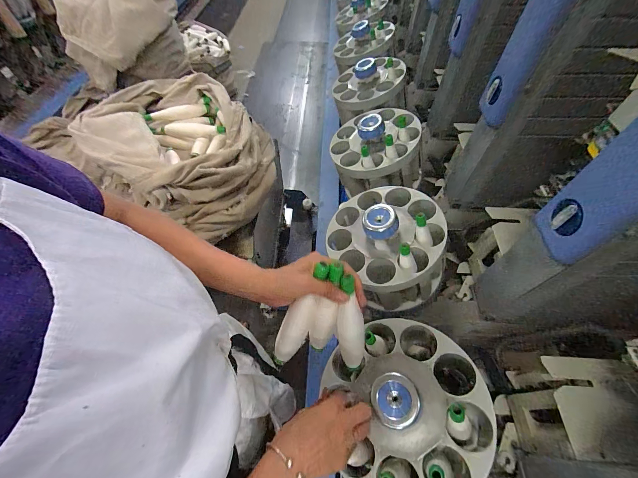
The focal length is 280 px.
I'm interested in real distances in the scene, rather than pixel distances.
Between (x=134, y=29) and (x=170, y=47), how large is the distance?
19.7 centimetres

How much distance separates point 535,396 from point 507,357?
103mm

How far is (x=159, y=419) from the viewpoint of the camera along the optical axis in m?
0.185

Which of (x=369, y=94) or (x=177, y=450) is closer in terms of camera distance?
(x=177, y=450)

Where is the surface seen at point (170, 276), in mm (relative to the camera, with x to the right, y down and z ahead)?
(-140, 36, 261)

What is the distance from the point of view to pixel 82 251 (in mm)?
199

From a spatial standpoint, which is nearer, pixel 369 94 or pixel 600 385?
pixel 600 385

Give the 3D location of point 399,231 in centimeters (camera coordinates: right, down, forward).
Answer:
(16.4, -1.6, 56.0)

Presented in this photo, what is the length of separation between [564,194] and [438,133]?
632 mm

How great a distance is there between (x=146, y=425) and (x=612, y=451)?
55.2cm

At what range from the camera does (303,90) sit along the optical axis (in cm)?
220.4

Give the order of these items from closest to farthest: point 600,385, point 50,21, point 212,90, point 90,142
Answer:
1. point 600,385
2. point 90,142
3. point 212,90
4. point 50,21

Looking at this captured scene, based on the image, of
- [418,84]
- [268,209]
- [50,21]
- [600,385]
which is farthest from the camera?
[50,21]

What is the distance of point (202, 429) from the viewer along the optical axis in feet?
0.754

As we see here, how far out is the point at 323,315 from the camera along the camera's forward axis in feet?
1.291

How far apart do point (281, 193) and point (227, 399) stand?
4.003 ft

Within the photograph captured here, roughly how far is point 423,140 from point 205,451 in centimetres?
100.3

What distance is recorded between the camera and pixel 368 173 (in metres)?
0.729

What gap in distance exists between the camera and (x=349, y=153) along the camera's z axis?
0.775 meters

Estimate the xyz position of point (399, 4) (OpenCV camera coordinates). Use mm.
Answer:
(354, -1029, 1205)

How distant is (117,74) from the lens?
1.260 meters

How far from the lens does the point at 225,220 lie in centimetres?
75.5
